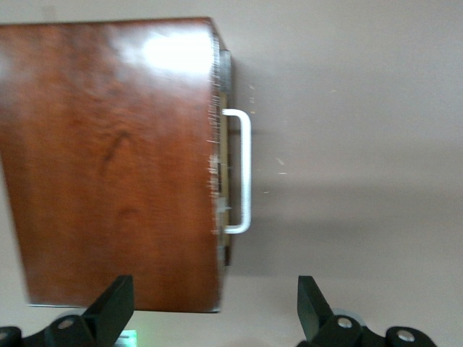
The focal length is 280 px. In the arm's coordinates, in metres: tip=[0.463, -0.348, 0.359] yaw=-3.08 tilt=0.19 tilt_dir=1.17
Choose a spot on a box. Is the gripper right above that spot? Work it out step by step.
Box: pixel (116, 159)
Where the gripper would land: (244, 160)
Error right in the image ≈ -0.137 m
Error up in the image ≈ 0.042 m
Image right, in the arm's axes = (cos(yaw), sin(yaw)) = (cos(-3.08), sin(-3.08)) = (-0.998, -0.062)
Image up, in the arm's axes = (-sin(yaw), cos(yaw)) = (0.062, -0.998)
Move = error right × image right + error up × image up = -0.137 × (-0.998, -0.062) + 0.042 × (0.062, -0.998) = (0.139, -0.033) m
New position = tip + move = (0.463, -0.348) + (0.139, -0.033) = (0.602, -0.381) m
Length of the move = √(0.139² + (-0.033)²) = 0.143 m
Lined up (within 0.02 m)? 0.143 ≥ 0.02, so no
